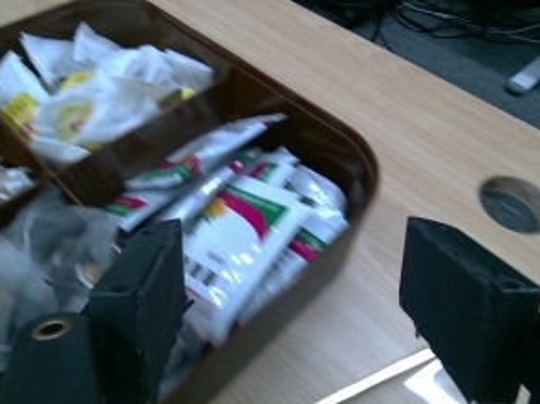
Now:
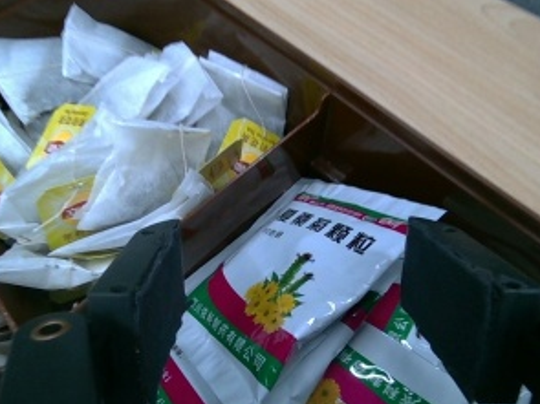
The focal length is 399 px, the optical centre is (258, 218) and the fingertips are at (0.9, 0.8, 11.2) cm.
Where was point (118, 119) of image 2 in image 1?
[109, 75]
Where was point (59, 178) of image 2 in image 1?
[73, 102]
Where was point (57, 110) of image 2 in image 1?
[69, 76]
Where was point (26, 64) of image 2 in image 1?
[51, 52]
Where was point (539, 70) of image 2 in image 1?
[386, 79]
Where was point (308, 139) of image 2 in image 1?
[223, 98]
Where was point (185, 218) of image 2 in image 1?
[144, 128]
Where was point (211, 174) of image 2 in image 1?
[161, 106]
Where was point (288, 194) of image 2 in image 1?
[211, 130]
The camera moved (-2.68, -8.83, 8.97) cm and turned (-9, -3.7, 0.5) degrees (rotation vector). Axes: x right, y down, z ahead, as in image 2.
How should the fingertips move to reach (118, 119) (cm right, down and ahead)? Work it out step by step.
Same point in image 1: (109, 75)
Lens distortion: small
With the camera's turn undone = (109, 75) rotated by (9, 3.7, -0.5) degrees = (127, 5)
Disparity in y = 5 - 119 = -114 px
Pixels from centre = 5 - 218 = -213 px
Depth = (focal length · move down - pixels from centre · move ahead) / disparity = (399 · (-8.83) - (-213) · 8.97) / (-114) = (-3523.17 - (-1910.61)) / (-114) = -1612.56 / (-114) = 14.1 cm
Right of the camera = (x - centre x) · depth / focal length = (118 - 258) · 14.1 / 399 = -4.9 cm
Down from the camera = (y - centre y) · depth / focal length = (119 - 218) · 14.1 / 399 = -3.5 cm
From the fingertips = (right, down, depth) - fingertips = (-4.9, -3.5, 14.1) - (0.9, 0.8, 11.2) = (-5.8, -4.3, 2.9) cm
Would the fingertips close on that exact spot? no
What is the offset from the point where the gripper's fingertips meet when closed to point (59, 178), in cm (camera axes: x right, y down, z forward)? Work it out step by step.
Same point in image 1: (73, 102)
Lens distortion: small
With the camera's turn undone = (73, 102) rotated by (9, 3.7, -0.5) degrees = (92, 36)
Disparity in y = 36 - 178 = -142 px
Pixels from centre = 36 - 218 = -182 px
Depth = (focal length · move down - pixels from centre · move ahead) / disparity = (399 · (-8.83) - (-182) · 8.97) / (-142) = (-3523.17 - (-1632.54)) / (-142) = -1890.63 / (-142) = 13.3 cm
Right of the camera = (x - centre x) · depth / focal length = (59 - 258) · 13.3 / 399 = -6.6 cm
Down from the camera = (y - centre y) · depth / focal length = (178 - 218) · 13.3 / 399 = -1.3 cm
From the fingertips = (right, down, depth) - fingertips = (-6.6, -1.3, 13.3) - (0.9, 0.8, 11.2) = (-7.5, -2.1, 2.1) cm
Would the fingertips close on that exact spot? no
